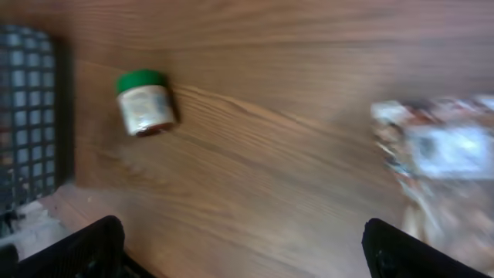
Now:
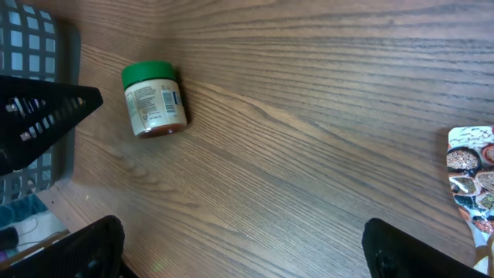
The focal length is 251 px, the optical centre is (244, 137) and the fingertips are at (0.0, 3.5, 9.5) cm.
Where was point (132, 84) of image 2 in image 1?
[125, 91]
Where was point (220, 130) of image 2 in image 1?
[205, 126]
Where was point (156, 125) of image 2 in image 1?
[149, 125]
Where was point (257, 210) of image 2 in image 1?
[245, 194]
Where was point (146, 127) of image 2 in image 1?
[140, 127]
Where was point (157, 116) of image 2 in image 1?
[149, 117]
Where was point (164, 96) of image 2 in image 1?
[154, 100]
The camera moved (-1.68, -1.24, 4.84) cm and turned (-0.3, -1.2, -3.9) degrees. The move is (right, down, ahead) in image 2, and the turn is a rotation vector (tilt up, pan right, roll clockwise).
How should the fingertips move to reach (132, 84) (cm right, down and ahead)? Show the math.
In image 1: (125, 91)
Lens distortion: small
Corrected for the turn = (125, 91) rotated by (0.3, 1.2, 3.9) degrees = (135, 82)
Parallax in x = 135 - 132 = 3 px, too small to triangulate
Depth by eye ≈ 30.2 cm
Right of the camera ≈ -13.6 cm
Down from the camera ≈ -6.5 cm
Offset = (right, down, depth) - fingertips = (-13.6, -6.5, 30.2) - (0.0, 3.5, 9.5) = (-13.6, -10.0, 20.7) cm
Is that point where the fingertips would close? no
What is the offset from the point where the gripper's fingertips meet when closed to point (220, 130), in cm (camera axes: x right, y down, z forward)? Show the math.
In image 1: (205, 126)
Lens distortion: small
Corrected for the turn = (205, 126) rotated by (0.3, 1.2, 3.9) degrees = (211, 122)
Parallax in x = 211 - 220 = -9 px, too small to triangulate
Depth by eye ≈ 31.8 cm
Right of the camera = (x - centre x) * depth / focal length = (220 - 244) * 31.8 / 251 = -3.0 cm
Down from the camera = (y - centre y) * depth / focal length = (130 - 137) * 31.8 / 251 = -0.9 cm
Offset = (right, down, depth) - fingertips = (-3.0, -0.9, 31.8) - (0.0, 3.5, 9.5) = (-3.0, -4.4, 22.3) cm
Is that point where the fingertips would close? no
